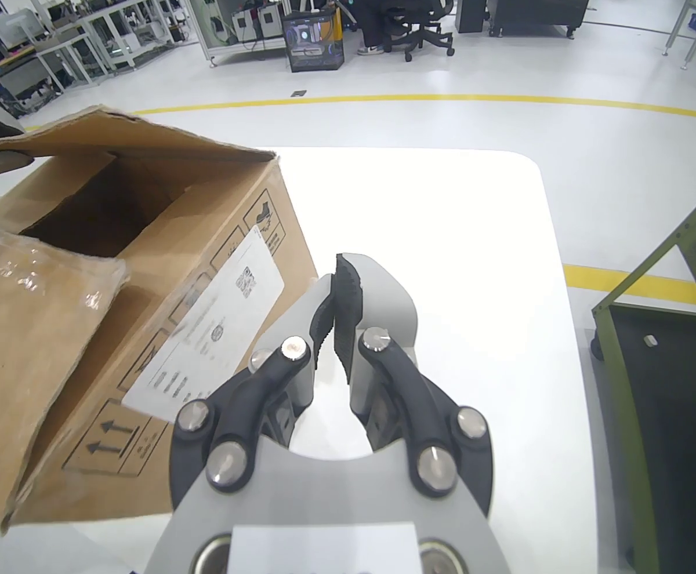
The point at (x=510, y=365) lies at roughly 25.4 cm from the camera.
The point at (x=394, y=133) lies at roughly 163.8 cm from the camera.
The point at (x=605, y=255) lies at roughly 101.5 cm from the camera.
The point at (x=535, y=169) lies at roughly 40.0 cm from the camera.
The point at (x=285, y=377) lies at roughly 7.8 cm from the camera.
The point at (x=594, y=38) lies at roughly 225.5 cm from the camera.
